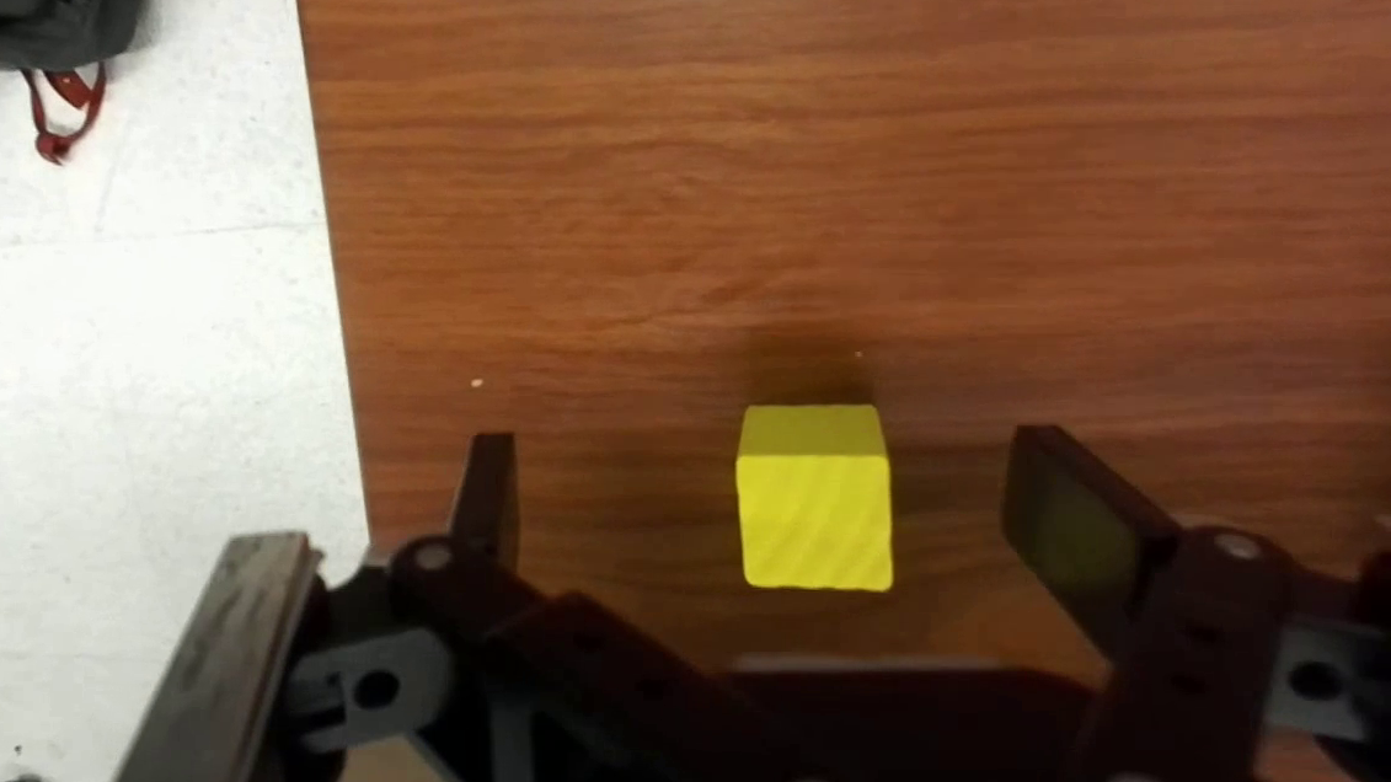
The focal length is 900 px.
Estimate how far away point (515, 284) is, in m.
0.217
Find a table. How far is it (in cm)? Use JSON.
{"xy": [825, 171], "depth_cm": 19.9}
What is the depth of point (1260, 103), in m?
0.180
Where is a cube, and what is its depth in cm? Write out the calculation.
Location: (817, 519)
Edge pixels: (814, 405), (814, 589)
Size in pixels = 589 - 405 = 184 px
True size ~ 4.0 cm
Depth = focal length * true size / size in pixels = 900 * 4.0 / 184 = 19.6 cm
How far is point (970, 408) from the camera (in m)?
0.203
